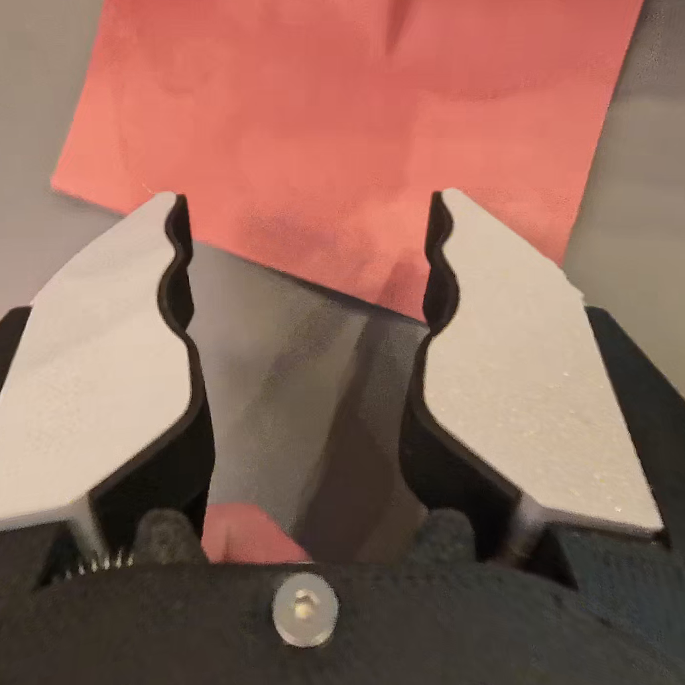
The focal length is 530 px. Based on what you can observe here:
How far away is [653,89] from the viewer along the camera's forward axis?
0.155m

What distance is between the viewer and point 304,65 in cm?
15.6

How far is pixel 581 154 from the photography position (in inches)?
6.13

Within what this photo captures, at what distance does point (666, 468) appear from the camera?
7.2 cm

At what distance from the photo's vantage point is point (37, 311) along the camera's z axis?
0.086 meters

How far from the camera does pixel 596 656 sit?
0.176 feet

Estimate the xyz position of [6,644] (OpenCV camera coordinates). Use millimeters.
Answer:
(-30, 25, 51)

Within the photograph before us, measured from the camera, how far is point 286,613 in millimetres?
56

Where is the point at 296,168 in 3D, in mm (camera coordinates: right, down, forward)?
(-14, -56, 159)

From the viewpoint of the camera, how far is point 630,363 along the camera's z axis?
3.29 inches

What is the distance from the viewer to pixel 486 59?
156 millimetres

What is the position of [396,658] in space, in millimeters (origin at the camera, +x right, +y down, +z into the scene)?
(4, 26, 53)
